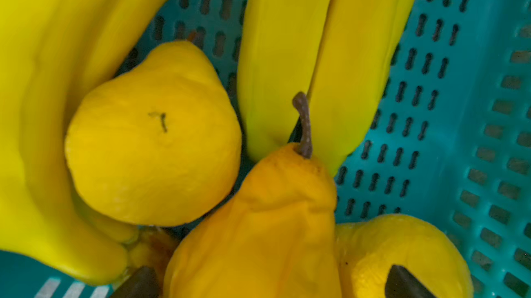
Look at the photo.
With x increasing rightward, is the step dx from the image centre to the teal slotted basket at (x=510, y=102) positive?
[a] no [b] yes
[b]
Suppose the lens faces north horizontally: is the teal slotted basket at (x=510, y=102) more to the east or west of the image centre?
[a] west [b] east
[b]
